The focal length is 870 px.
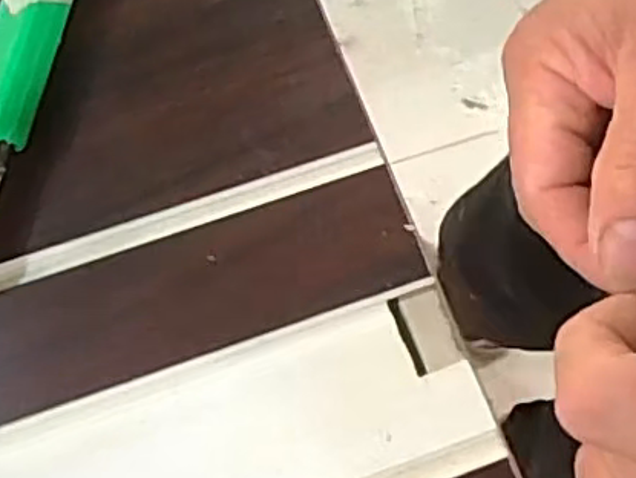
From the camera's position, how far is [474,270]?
0.829 metres

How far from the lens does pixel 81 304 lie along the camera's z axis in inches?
10.88

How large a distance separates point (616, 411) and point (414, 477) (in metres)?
0.079

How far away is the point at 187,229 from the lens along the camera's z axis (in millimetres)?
285

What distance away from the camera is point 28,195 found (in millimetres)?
285

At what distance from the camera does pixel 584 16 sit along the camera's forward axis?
243 mm

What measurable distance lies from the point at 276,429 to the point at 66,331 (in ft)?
0.239

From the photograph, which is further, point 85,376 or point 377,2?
point 377,2

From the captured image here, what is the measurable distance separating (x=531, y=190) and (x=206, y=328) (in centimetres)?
10.9

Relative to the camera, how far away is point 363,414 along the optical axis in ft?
0.883

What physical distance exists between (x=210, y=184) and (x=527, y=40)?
0.112 metres

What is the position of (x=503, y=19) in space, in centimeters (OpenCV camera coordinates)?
(30.2, -35.9, 140.3)

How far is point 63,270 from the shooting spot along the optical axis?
0.279 m

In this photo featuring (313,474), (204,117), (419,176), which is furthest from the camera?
(419,176)

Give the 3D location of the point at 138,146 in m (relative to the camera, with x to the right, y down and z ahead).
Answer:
(-0.061, -0.032, 0.293)

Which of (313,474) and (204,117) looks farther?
(204,117)

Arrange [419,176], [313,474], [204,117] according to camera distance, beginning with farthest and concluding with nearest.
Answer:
[419,176] > [204,117] > [313,474]

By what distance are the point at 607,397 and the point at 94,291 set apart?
158 millimetres

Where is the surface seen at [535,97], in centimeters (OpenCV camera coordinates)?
(6.3, -4.1, 25.2)

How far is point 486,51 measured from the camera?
138.2cm

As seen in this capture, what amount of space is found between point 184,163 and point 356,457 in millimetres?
110

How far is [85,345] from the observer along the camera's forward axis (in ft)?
0.896

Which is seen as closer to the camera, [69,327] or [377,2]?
[69,327]
